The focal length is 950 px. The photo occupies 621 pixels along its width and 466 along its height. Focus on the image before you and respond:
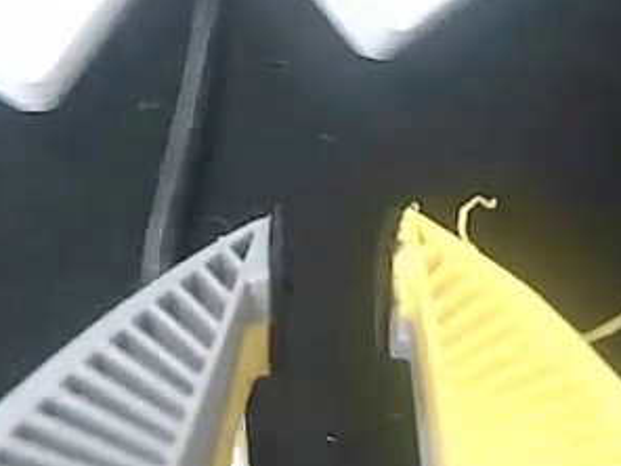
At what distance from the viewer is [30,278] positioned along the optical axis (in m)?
0.175

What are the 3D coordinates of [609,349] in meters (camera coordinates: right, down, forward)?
(0.059, 0.023, 0.190)

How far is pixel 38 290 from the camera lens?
175 millimetres

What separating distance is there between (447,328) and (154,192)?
8.4 centimetres

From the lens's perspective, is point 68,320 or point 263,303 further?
point 68,320

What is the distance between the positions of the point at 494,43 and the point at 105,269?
0.299ft

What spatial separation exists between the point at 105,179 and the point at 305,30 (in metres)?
0.049

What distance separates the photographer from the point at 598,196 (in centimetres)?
19.5

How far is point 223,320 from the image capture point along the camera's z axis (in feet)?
0.365

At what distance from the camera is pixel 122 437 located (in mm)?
95

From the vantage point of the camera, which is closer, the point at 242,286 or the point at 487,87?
the point at 242,286

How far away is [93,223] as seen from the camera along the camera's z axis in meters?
0.178

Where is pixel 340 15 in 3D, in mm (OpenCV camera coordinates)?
(6, -43, 185)

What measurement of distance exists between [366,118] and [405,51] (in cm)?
1.8

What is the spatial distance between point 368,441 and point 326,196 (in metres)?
0.046

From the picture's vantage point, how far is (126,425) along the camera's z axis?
3.78 inches

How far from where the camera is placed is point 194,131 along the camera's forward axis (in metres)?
0.184

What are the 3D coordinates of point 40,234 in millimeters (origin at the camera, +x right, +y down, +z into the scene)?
(-48, 0, 177)

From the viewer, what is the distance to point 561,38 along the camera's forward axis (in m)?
0.201

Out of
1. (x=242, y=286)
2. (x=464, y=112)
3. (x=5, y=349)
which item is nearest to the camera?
(x=242, y=286)

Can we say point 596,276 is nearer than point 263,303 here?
No

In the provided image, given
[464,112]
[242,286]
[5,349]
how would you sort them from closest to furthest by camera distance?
[242,286], [5,349], [464,112]
